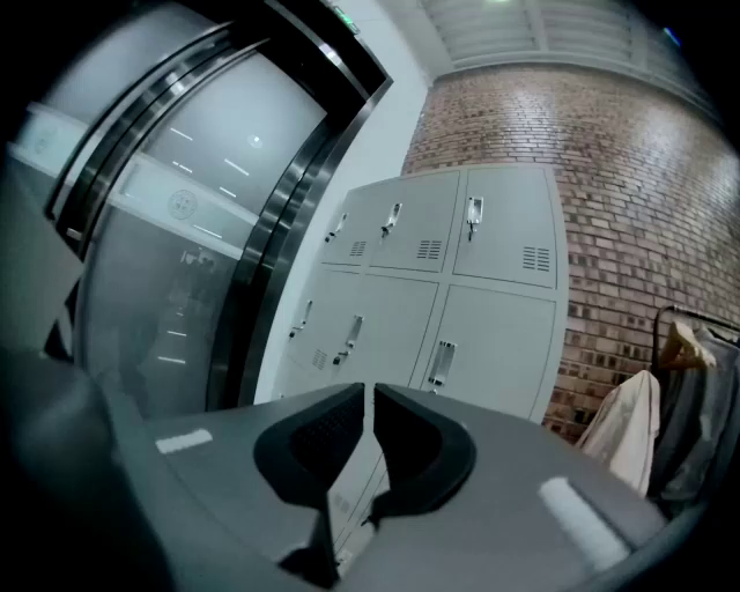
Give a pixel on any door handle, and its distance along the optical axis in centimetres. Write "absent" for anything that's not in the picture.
x=442, y=361, 38.9 centimetres
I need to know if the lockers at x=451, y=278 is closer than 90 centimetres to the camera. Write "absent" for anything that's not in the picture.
Yes
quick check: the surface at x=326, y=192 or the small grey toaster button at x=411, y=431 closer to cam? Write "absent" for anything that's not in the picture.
absent
